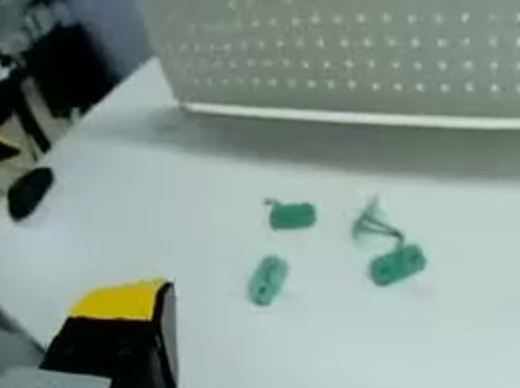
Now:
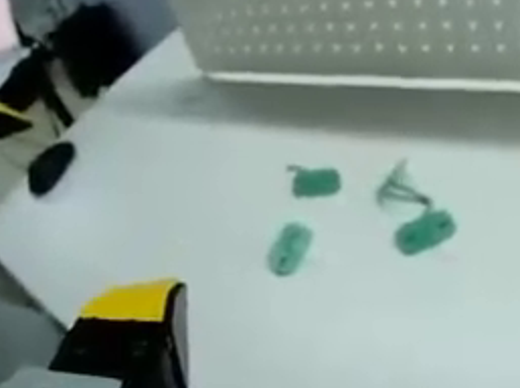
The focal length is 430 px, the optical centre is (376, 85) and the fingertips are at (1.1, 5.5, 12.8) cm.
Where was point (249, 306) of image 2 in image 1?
[230, 334]
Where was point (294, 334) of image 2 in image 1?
[274, 362]
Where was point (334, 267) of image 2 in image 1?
[312, 299]
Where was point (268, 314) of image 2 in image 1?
[248, 343]
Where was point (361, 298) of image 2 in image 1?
[338, 328]
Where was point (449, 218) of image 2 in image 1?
[420, 252]
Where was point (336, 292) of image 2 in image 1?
[314, 322]
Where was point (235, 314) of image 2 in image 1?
[217, 341]
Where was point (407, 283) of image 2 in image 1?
[382, 315]
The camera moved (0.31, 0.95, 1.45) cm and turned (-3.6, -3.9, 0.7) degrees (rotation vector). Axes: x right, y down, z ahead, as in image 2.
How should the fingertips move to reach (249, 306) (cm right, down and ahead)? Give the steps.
Same point in image 1: (230, 334)
Lens distortion: too large to triangulate
Depth by eye ≈ 28.2 cm
Right of the camera ≈ -9.5 cm
Down from the camera ≈ 16.6 cm
From the fingertips = (right, down, depth) − fingertips = (-9.5, 16.6, 28.2) − (1.1, 5.5, 12.8) = (-10.6, 11.1, 15.4) cm
Between the fingers? no
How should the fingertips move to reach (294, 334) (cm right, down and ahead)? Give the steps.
Same point in image 1: (274, 362)
Lens distortion: too large to triangulate
Depth by eye ≈ 25.8 cm
Right of the camera ≈ -5.7 cm
Down from the camera ≈ 17.3 cm
From the fingertips = (right, down, depth) − fingertips = (-5.7, 17.3, 25.8) − (1.1, 5.5, 12.8) = (-6.8, 11.8, 13.0) cm
Between the fingers? no
